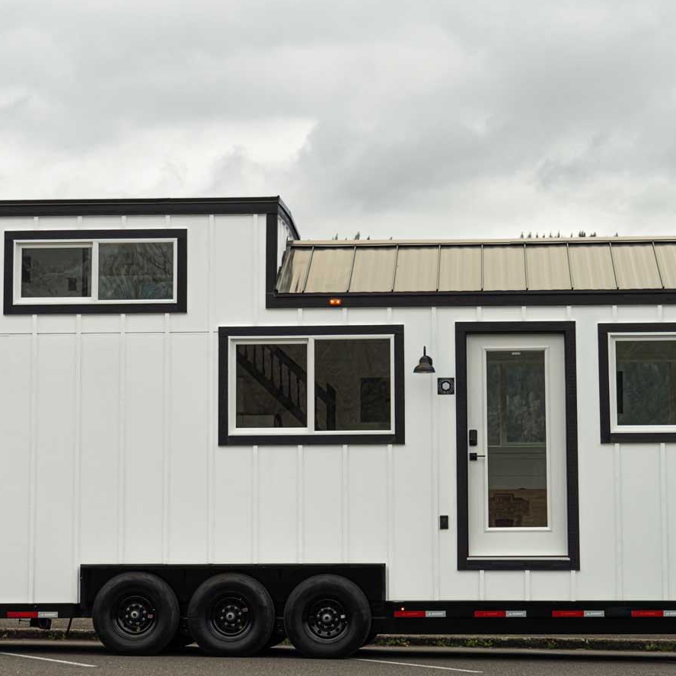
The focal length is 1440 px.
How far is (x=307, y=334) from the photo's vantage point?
13.4 m

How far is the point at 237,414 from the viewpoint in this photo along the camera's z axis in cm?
1326

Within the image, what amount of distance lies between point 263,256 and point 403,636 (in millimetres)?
4329

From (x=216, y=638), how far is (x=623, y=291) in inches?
190

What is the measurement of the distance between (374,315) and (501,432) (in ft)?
5.20

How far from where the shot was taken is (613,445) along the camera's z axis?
13.0m

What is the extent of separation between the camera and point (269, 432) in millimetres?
13188

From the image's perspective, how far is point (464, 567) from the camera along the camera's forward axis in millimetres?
12932

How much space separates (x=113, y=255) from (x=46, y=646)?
3.79 metres

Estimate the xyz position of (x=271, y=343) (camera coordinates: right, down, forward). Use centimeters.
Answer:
(-62, 5, 1339)

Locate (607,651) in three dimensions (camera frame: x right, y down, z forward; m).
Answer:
(2.58, 3.00, 13.83)

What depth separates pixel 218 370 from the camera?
43.7ft

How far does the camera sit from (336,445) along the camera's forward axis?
13116 millimetres

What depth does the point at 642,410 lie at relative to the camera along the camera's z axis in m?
13.0

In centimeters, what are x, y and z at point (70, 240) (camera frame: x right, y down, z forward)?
(-252, -92, 1352)

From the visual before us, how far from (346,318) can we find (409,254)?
107cm

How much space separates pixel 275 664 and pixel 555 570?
264 centimetres

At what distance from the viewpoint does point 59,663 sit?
12.3 meters
